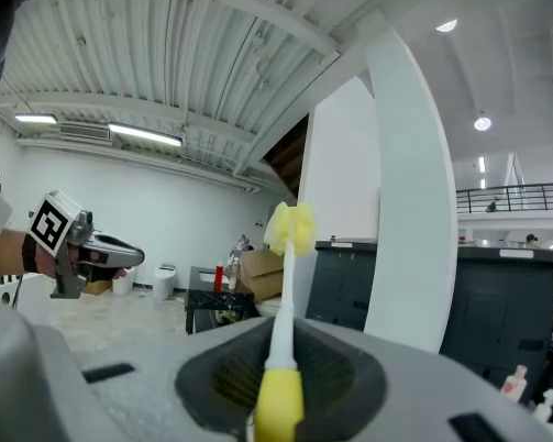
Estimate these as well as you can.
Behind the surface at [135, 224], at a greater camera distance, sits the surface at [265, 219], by 1.31 m.
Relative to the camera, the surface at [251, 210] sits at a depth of 3.93 m.
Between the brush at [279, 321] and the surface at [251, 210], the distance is 3.90 m.
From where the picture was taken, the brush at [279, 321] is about 0.10 m away.
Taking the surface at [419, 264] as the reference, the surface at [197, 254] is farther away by 2.97 m.
